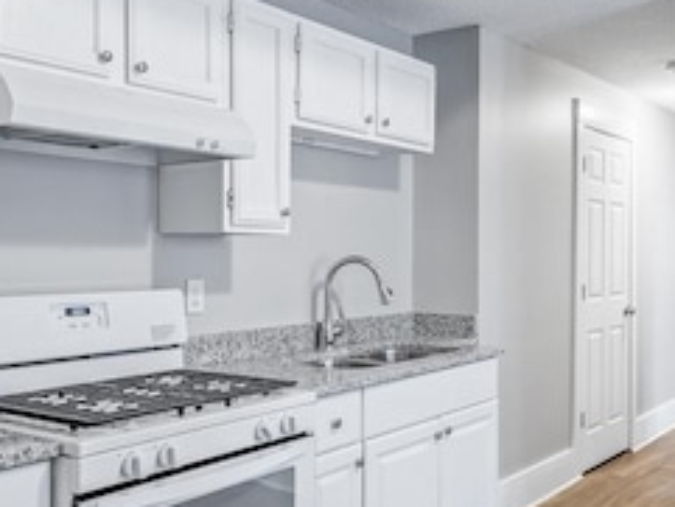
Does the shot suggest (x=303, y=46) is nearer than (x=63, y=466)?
No

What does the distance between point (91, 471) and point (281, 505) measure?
0.68m

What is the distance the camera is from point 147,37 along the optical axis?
253 centimetres

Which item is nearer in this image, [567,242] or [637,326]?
[567,242]

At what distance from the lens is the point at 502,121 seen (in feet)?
13.5

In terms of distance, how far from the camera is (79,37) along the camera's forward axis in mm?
2357

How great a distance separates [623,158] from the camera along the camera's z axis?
5386mm

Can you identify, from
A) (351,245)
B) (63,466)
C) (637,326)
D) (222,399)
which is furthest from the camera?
(637,326)

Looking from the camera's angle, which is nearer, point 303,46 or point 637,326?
point 303,46

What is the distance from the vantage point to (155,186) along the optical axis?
295 cm

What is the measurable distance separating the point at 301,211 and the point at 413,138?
59 cm

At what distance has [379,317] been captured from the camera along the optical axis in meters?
3.89

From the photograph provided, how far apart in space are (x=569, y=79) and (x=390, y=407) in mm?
2660

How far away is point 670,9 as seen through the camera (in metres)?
3.63

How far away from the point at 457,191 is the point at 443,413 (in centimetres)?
118

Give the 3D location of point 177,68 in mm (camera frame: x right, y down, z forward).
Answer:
(-472, -559, 2618)

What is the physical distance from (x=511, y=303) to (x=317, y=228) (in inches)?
46.3

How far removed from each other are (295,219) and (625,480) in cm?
263

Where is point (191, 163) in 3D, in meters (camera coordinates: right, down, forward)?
(-0.47, -0.30, 2.89)

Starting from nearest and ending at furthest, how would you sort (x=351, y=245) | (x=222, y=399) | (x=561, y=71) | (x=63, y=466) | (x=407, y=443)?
(x=63, y=466), (x=222, y=399), (x=407, y=443), (x=351, y=245), (x=561, y=71)

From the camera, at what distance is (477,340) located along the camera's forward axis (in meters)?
3.88

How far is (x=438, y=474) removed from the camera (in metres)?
3.16

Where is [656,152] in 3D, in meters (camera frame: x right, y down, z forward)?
(2.33, -0.73, 5.95)
